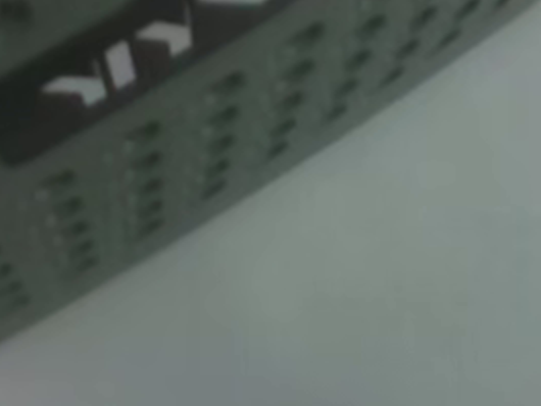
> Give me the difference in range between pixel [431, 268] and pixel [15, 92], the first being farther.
113 mm
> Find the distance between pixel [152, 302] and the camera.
207 mm
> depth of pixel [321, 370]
207 mm
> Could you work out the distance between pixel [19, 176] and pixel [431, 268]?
108 mm
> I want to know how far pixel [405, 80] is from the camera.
187 mm
